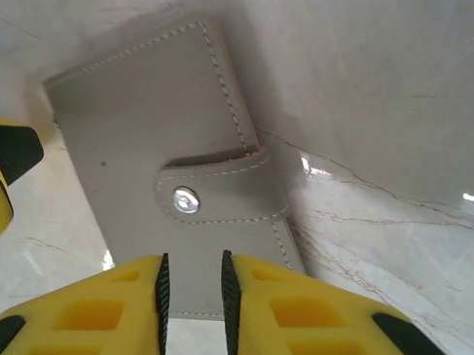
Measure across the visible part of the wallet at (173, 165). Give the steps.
Actual size: about 8.5 cm
Edge pixels: (125, 44), (219, 280)
Size in pixels = sqrt((219 - 125)^2 + (280 - 44)^2) = 254 px
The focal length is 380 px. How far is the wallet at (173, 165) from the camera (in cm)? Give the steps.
Distance from the camera = focal length * actual size / size in pixels = 380 * 8.5 / 254 = 12.7 cm
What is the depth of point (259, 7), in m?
0.106
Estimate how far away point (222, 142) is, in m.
0.111
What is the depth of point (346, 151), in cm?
10.7
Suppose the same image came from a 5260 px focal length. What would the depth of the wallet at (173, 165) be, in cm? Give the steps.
Distance from the camera = focal length * actual size / size in pixels = 5260 * 8.5 / 254 = 176.0 cm
